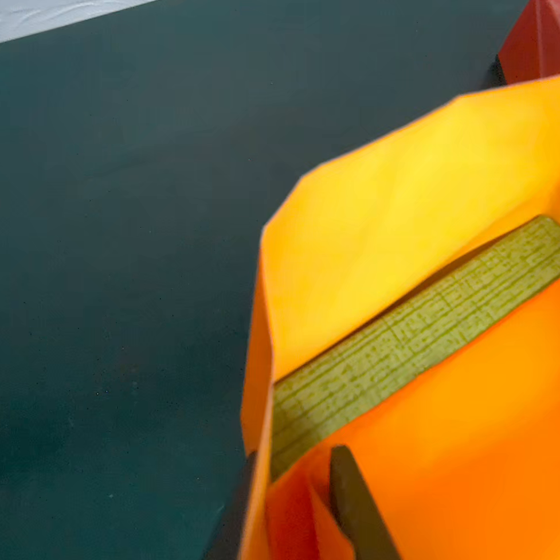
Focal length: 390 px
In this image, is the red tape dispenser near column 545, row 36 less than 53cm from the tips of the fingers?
Yes
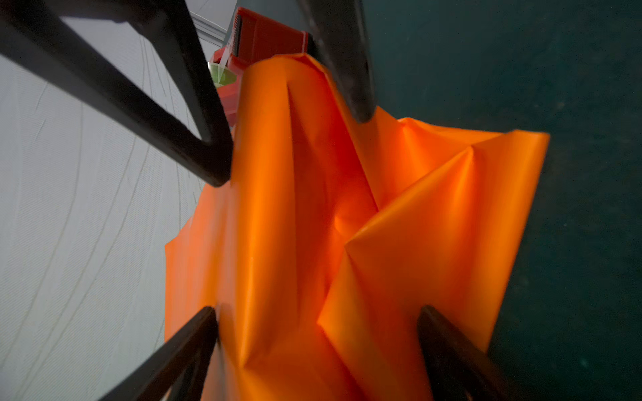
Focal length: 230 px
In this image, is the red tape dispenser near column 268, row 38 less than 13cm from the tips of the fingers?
No
